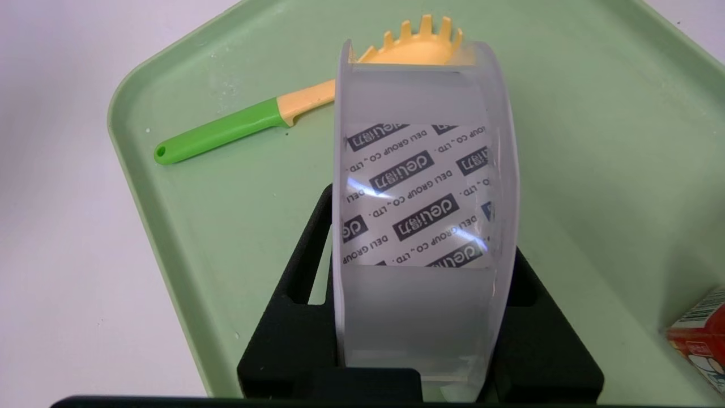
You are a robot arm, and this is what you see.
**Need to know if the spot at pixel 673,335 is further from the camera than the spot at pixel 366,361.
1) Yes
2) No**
1) Yes

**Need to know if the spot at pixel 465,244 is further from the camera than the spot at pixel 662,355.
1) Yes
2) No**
2) No

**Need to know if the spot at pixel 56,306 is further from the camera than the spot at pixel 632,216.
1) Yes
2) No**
1) Yes

